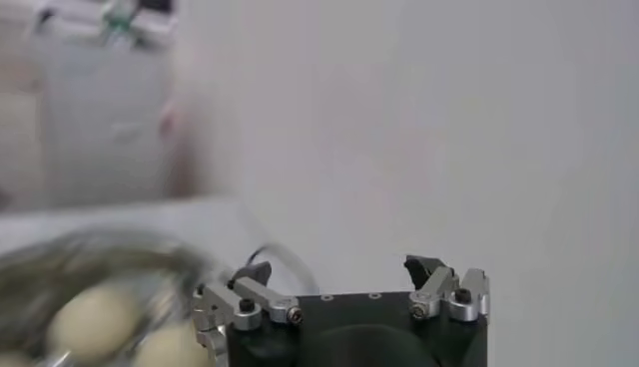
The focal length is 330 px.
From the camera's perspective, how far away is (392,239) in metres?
0.433

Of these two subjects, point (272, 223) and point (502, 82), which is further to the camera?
point (272, 223)

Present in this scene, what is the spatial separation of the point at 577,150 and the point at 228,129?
0.713 m

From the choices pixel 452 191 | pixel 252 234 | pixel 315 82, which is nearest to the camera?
pixel 452 191

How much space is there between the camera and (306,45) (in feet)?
1.866

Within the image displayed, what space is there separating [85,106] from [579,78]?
1.218 metres

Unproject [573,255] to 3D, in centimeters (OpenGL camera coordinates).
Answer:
(22.1, -5.8, -28.6)

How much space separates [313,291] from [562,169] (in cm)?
41.7

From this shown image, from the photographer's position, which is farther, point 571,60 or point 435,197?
point 435,197

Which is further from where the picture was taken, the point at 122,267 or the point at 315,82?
the point at 315,82

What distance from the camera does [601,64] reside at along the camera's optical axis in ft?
0.845

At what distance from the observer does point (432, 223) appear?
0.383 m

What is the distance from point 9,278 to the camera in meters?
0.346

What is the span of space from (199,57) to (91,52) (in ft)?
1.266

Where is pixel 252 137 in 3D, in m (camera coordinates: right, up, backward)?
(-0.156, 0.117, -0.730)

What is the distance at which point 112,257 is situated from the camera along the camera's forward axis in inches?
16.18

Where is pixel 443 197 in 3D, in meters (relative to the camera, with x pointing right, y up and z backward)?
(0.137, -0.009, -0.371)

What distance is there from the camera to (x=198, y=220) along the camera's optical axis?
2.640ft

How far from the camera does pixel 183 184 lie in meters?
1.086

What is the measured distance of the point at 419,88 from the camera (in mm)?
387

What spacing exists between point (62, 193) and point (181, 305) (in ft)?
2.942

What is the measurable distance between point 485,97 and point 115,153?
1.119m

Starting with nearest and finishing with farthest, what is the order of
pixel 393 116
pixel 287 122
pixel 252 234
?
1. pixel 393 116
2. pixel 287 122
3. pixel 252 234
